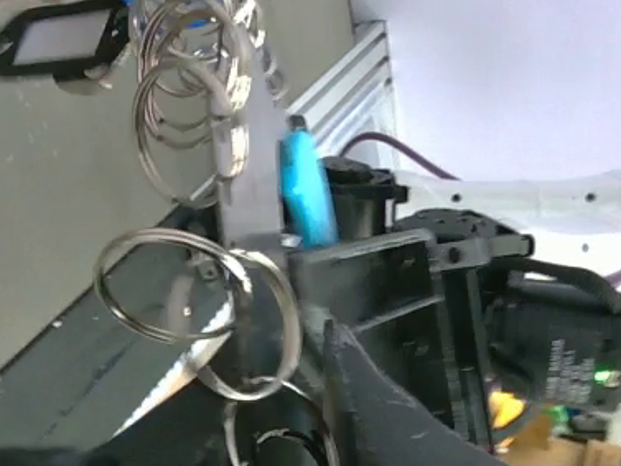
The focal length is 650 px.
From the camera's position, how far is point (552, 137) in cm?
76.0

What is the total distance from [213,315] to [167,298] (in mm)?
66

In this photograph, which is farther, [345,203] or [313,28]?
[313,28]

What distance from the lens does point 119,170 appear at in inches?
18.19

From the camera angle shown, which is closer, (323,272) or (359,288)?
(323,272)

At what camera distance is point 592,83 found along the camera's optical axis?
69.9cm

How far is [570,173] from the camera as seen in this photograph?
2.546ft

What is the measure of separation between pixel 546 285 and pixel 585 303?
18 millimetres

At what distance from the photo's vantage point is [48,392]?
0.43 meters

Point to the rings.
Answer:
(182,106)

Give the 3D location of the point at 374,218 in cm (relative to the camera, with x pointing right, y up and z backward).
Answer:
(4.9, 1.1, -49.6)

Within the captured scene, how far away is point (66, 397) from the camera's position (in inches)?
17.46

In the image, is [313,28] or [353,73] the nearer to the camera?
[313,28]

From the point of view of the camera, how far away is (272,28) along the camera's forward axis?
1.963ft

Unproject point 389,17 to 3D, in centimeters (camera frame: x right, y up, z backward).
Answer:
(9.1, 25.0, -75.9)

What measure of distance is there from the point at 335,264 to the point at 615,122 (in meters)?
0.63

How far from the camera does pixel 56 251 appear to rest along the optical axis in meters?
0.42

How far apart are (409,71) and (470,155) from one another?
0.13 m
